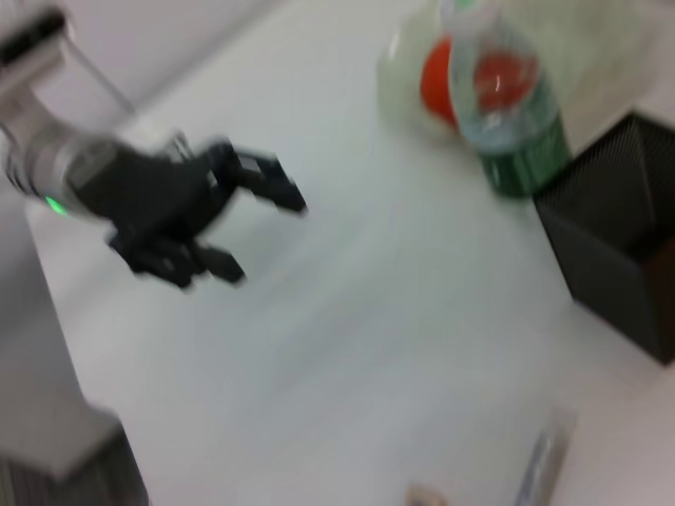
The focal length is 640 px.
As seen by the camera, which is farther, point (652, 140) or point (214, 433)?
point (214, 433)

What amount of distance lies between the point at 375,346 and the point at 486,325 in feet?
0.259

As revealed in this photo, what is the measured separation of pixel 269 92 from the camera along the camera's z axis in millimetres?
720

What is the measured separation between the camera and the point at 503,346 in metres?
0.405

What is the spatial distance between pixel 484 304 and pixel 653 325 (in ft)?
0.394

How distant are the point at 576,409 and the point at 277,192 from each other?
0.223 meters

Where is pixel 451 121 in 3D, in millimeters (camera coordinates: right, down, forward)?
(82, -101, 485)

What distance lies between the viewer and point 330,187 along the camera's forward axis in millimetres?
572

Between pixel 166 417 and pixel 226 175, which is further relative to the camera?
pixel 166 417

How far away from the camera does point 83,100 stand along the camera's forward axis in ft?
2.744

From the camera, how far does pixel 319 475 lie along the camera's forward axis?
409 mm

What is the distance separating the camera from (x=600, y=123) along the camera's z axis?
47.8 cm

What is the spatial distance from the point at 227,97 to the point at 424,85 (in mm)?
321

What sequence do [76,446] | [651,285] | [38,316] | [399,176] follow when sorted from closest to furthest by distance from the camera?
[651,285] → [399,176] → [38,316] → [76,446]

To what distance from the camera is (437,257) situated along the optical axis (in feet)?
1.547

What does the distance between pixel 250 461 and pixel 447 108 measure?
0.297m

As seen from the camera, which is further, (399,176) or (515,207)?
(399,176)

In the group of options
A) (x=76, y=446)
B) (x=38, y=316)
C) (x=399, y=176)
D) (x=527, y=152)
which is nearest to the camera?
(x=527, y=152)

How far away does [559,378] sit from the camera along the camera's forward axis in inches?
14.86

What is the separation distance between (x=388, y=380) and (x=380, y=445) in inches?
1.75

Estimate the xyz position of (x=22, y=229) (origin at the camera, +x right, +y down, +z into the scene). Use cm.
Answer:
(-43.3, -3.4, 86.8)

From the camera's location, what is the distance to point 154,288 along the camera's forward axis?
597 millimetres

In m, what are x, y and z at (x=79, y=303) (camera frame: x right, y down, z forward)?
(-0.261, 0.048, 0.635)
